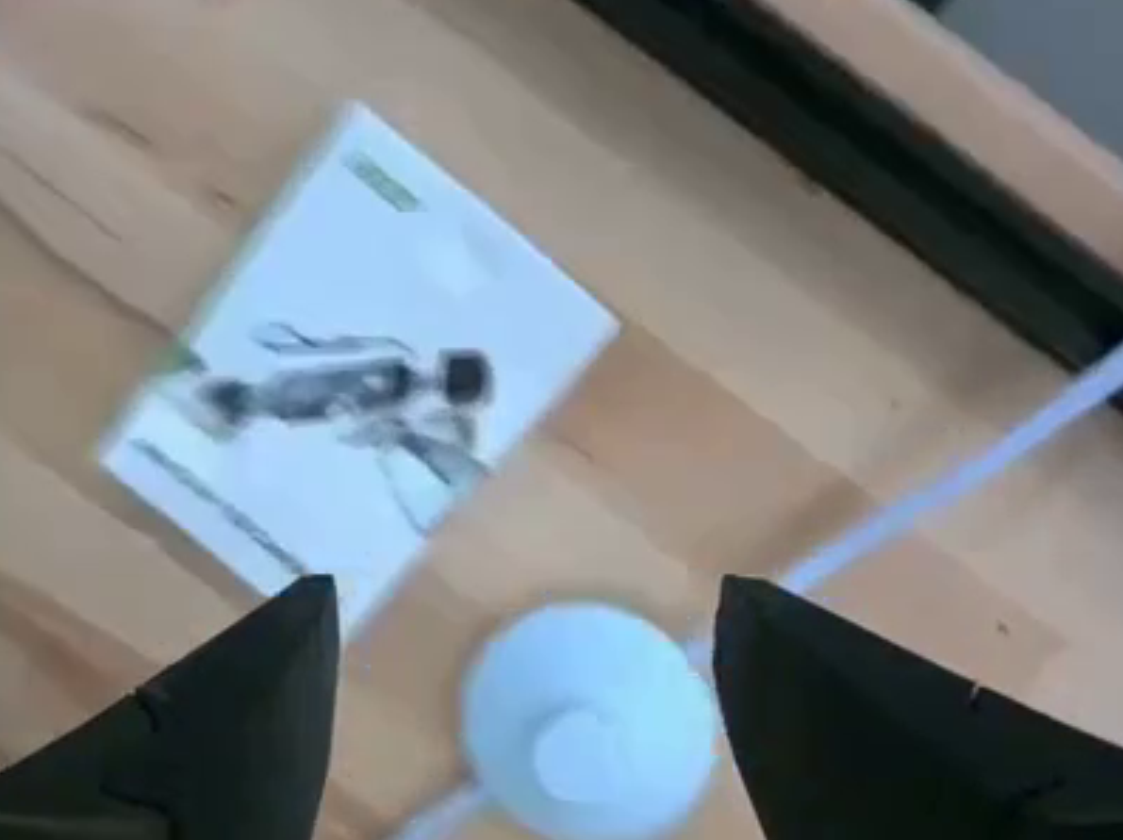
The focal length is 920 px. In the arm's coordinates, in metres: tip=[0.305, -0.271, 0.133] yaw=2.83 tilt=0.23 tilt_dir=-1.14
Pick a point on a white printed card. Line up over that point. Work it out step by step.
White printed card: at (363, 388)
Where the gripper would land: (574, 439)
Offset right in the picture ≈ -0.053 m
Offset up in the picture ≈ 0.014 m
Picture right, in the arm's axes = (cos(yaw), sin(yaw)) = (cos(2.83), sin(2.83)) = (-0.952, 0.307)
Picture up, in the arm's axes = (-sin(yaw), cos(yaw)) = (-0.307, -0.952)
Move = offset right · picture right + offset up · picture up = -0.053 · (-0.952, 0.307) + 0.014 · (-0.307, -0.952) = (0.046, -0.030) m
Target = tip + move = (0.305, -0.271) + (0.046, -0.030) = (0.351, -0.301) m
Distance to move = √(0.046² + (-0.030)²) = 0.055 m
Lined up to begin with (within 0.02 m)? 0.055 ≥ 0.02, so no
